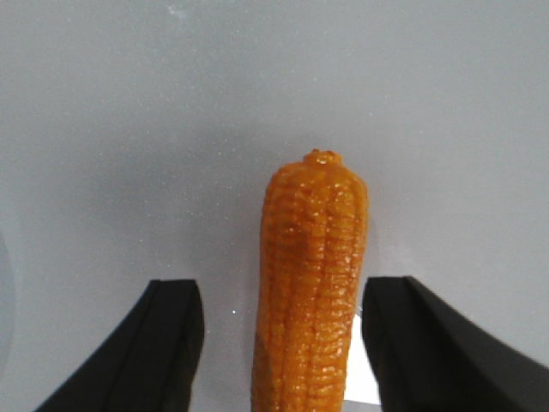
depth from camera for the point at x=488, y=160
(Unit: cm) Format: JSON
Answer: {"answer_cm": 20.3}
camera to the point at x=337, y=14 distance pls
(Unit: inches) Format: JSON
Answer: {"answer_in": 8.2}
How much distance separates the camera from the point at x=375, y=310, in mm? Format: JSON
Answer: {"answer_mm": 102}
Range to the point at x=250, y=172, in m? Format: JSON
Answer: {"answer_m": 0.208}
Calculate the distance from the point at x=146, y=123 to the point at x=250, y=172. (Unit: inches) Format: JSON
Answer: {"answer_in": 2.2}
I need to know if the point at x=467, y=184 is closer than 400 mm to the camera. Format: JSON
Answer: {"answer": true}
